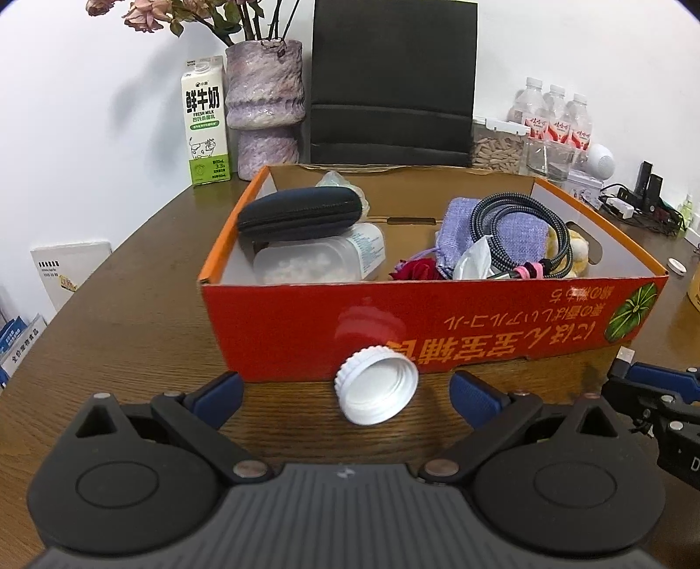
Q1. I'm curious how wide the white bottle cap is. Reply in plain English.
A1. That'd be about 41 mm.

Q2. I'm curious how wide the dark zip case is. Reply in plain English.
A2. That'd be about 29 mm.

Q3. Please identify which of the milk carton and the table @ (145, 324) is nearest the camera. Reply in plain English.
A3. The table is nearer the lens.

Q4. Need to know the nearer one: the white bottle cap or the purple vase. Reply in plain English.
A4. Going with the white bottle cap.

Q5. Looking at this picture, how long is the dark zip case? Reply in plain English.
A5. Best guess, 70 mm.

